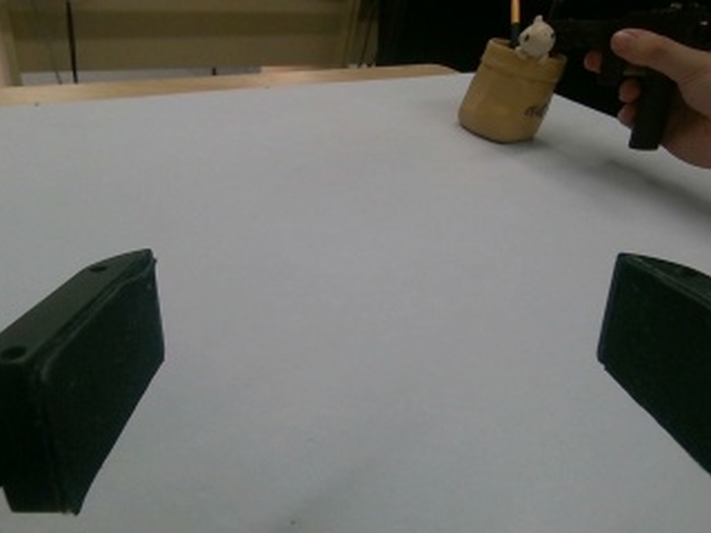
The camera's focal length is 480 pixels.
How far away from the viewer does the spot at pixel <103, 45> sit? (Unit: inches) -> ~53.8 in
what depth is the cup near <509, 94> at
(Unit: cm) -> ~43.3 cm
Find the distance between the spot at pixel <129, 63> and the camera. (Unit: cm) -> ~144.4 cm
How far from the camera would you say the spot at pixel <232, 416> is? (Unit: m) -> ~0.168 m
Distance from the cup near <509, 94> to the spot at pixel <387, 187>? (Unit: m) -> ~0.178 m
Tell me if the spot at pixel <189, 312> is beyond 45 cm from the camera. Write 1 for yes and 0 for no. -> 0
